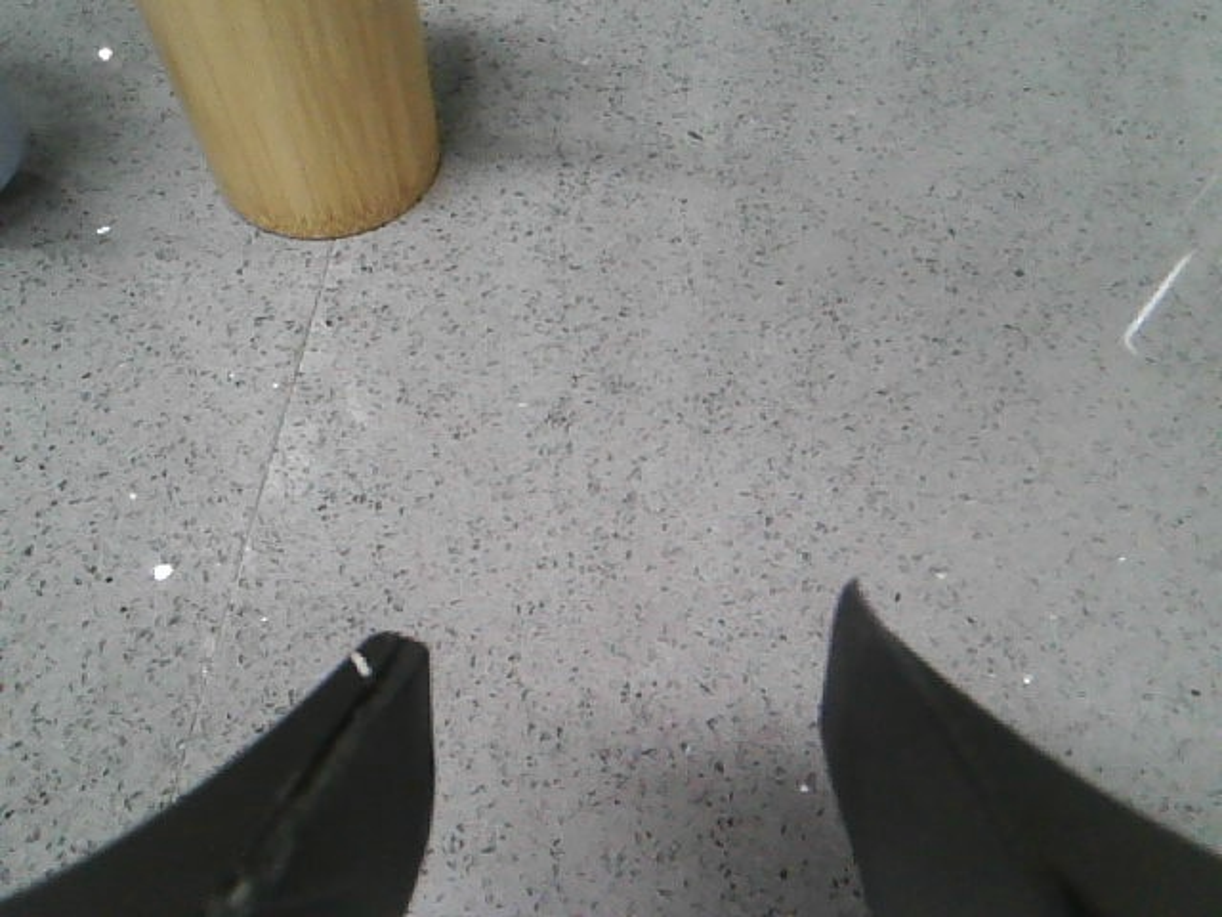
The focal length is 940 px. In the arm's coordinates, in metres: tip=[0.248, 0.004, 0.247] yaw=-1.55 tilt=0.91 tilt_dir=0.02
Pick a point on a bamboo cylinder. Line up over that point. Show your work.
Bamboo cylinder: at (308, 96)
Spot straight below the gripper: (627, 858)
Gap right in the picture ≈ -0.089 m
Gap up in the picture ≈ 0.196 m
Picture right, in the arm's axes = (cos(yaw), sin(yaw)) = (cos(-1.55), sin(-1.55)) = (0.021, -1.000)
Picture up, in the arm's axes = (-sin(yaw), cos(yaw)) = (1.000, 0.021)
Move = gap right * picture right + gap up * picture up = -0.089 * (0.021, -1.000) + 0.196 * (1.000, 0.021) = (0.194, 0.093) m
Goal = tip + move = (0.248, 0.004) + (0.194, 0.093) = (0.442, 0.097) m
Distance to move = sqrt(0.194^2 + 0.093^2) = 0.215 m
Lined up to begin with (within 0.02 m)? 0.215 >= 0.02, so no
